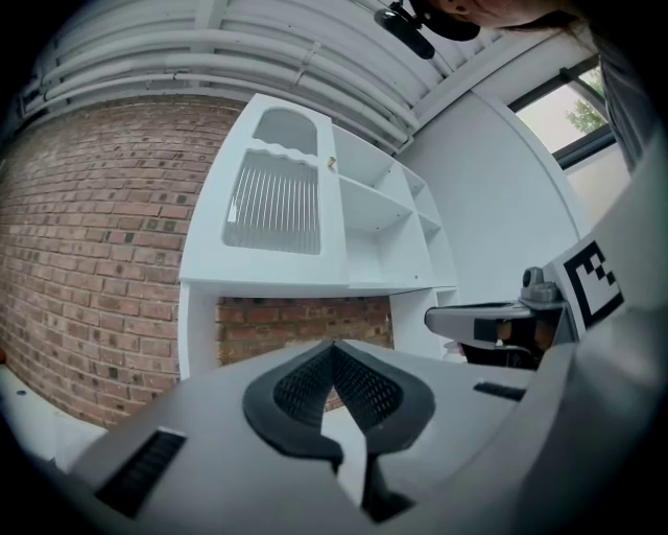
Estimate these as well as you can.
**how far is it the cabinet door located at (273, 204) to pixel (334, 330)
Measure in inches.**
Straight line: 21 inches.

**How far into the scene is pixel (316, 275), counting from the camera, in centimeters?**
It's 29 centimeters away.

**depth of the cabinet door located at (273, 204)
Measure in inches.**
Its depth is about 12 inches.

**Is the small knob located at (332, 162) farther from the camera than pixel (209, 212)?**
Yep

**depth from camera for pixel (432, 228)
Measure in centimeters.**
Somewhere near 77 centimeters.

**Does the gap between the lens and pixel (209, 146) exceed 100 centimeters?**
Nope

